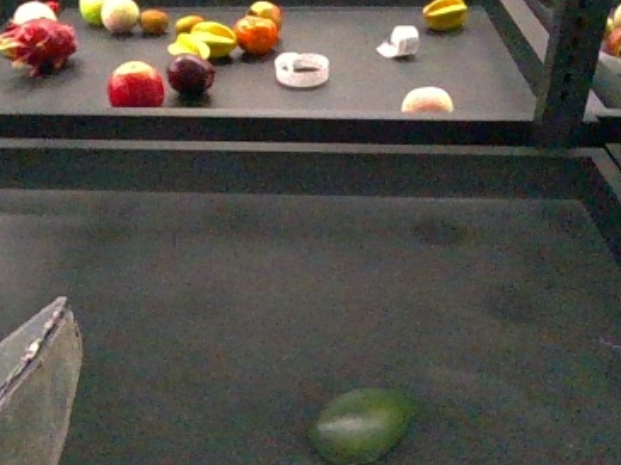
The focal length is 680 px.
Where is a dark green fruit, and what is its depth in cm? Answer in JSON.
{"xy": [360, 424], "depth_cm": 55.2}
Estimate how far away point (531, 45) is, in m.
1.187
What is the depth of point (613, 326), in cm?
70.1
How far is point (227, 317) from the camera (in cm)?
72.2
